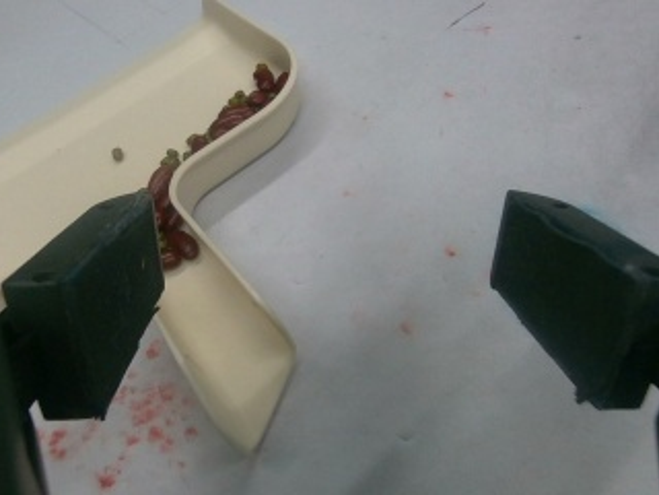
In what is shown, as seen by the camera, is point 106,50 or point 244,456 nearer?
point 244,456

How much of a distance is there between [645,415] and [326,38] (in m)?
0.187

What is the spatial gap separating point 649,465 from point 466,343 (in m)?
0.048

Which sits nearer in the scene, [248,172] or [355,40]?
[248,172]

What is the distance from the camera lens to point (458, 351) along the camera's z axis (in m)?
0.127

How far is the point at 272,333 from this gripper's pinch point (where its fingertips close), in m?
0.045

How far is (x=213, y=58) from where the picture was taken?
21.2cm

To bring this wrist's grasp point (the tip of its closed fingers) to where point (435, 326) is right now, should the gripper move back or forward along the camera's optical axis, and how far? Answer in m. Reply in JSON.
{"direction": "forward", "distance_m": 0.024}

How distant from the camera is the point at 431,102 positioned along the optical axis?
0.587 feet

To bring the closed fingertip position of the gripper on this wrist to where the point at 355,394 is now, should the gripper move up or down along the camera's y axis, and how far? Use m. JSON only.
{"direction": "down", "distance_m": 0.045}

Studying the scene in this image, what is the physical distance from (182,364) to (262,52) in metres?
0.141

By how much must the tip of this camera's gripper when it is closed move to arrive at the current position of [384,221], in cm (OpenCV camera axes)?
(1.9, -0.4, 4.4)

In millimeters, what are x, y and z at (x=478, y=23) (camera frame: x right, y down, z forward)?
(66, -98, 200)

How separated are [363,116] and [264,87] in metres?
0.045

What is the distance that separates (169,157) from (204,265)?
0.054 m

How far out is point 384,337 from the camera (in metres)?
0.132

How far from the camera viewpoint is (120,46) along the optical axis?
22.9 centimetres

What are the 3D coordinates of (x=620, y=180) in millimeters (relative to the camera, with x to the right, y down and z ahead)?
(94, -22, 150)

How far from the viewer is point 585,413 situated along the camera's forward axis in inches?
4.55

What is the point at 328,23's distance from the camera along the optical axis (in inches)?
8.45

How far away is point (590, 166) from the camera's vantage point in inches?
6.06

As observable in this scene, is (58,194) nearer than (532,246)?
No

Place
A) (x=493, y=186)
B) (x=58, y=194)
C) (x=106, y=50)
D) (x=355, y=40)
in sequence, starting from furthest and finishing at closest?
(x=106, y=50) → (x=355, y=40) → (x=58, y=194) → (x=493, y=186)

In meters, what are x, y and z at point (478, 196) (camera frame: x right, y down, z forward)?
(0.050, -0.017, 0.153)

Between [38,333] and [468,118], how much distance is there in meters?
0.156

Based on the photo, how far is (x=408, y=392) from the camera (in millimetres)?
123

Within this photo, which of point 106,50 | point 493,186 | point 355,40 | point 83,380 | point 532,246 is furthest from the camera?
point 106,50
